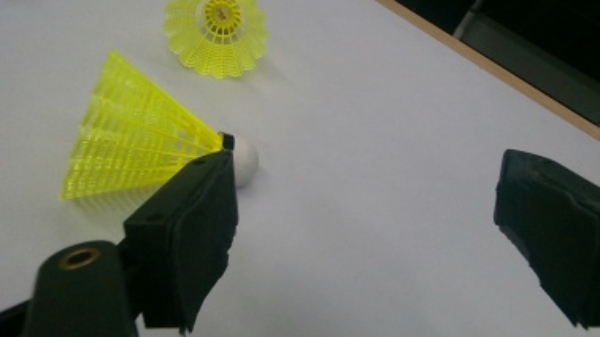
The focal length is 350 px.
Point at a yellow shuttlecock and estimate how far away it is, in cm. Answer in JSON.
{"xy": [213, 26], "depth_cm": 26.4}
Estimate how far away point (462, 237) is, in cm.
21.9
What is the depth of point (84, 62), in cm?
20.8
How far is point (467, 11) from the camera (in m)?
1.59
